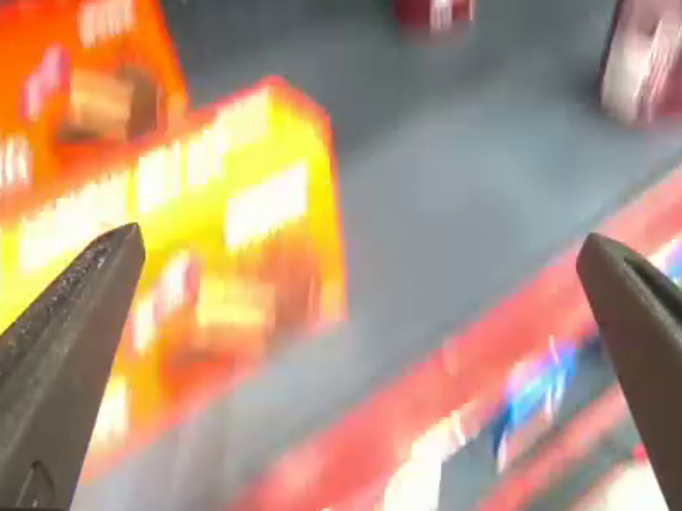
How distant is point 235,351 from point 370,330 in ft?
0.21

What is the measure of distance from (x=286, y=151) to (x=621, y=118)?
0.829 feet

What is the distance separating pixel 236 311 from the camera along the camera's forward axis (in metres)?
0.23

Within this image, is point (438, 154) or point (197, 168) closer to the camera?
point (197, 168)

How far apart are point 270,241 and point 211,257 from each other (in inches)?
0.99

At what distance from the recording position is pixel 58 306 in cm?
9.5

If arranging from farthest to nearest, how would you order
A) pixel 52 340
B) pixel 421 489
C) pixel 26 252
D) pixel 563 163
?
1. pixel 563 163
2. pixel 421 489
3. pixel 26 252
4. pixel 52 340

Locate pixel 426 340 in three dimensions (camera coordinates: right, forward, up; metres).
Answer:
(0.039, 0.260, -0.039)

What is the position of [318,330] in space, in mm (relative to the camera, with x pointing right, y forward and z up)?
(-11, 266, -36)

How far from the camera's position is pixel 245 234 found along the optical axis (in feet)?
0.66

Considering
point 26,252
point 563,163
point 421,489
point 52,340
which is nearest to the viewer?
point 52,340

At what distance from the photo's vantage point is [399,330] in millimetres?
264

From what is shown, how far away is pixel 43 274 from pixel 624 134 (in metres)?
0.33

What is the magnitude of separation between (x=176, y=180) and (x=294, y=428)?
0.11 meters

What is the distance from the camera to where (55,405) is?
83mm

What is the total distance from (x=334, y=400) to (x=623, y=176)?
0.696 feet

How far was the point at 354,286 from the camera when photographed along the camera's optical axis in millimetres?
281

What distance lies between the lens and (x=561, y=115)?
365 mm

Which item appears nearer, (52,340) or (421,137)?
(52,340)

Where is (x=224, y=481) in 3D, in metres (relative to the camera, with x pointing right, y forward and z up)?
(-0.047, 0.220, -0.090)

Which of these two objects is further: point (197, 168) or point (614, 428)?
point (614, 428)

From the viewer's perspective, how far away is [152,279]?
18.7 centimetres

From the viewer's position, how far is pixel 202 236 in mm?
190
